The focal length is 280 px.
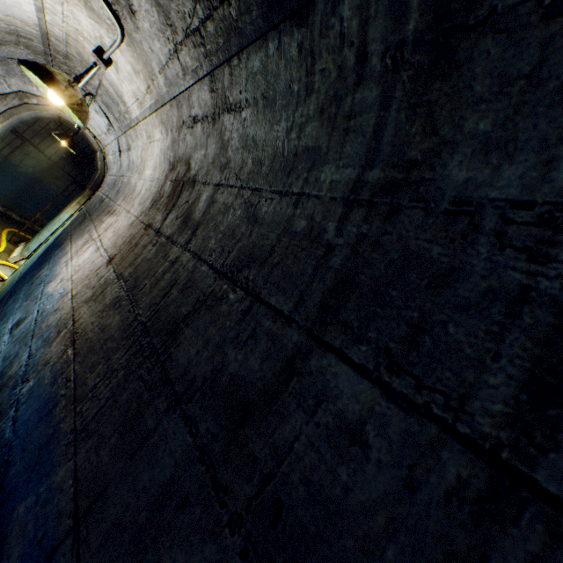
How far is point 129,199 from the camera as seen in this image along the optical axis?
2666 mm

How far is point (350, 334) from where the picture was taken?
21.1 inches

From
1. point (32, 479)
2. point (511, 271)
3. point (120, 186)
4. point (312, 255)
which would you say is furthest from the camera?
point (120, 186)

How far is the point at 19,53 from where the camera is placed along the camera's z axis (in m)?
2.87

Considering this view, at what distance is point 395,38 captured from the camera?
594 millimetres

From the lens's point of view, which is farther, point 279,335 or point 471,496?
point 279,335

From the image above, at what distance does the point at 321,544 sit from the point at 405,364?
0.92 ft

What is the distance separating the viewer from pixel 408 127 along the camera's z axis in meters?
0.58

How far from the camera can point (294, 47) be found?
83 centimetres

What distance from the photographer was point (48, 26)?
223 centimetres

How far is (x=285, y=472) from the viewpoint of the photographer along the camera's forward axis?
473 millimetres

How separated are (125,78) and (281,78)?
2.09 meters

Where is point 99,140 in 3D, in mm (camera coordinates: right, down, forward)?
(-3337, -2594, 5172)

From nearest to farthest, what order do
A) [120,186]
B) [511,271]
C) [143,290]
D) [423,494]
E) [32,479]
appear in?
[423,494] < [511,271] < [32,479] < [143,290] < [120,186]

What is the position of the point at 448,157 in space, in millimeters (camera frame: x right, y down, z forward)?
(306, -228, 516)

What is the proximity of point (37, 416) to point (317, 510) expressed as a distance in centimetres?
123

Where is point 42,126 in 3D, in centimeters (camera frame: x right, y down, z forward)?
(-604, -392, 711)

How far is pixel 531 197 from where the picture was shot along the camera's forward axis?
409 mm

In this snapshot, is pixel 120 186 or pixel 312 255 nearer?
pixel 312 255

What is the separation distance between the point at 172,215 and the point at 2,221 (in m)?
9.56

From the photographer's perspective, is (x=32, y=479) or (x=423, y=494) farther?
(x=32, y=479)

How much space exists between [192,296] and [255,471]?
619 mm

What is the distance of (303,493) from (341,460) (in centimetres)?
8
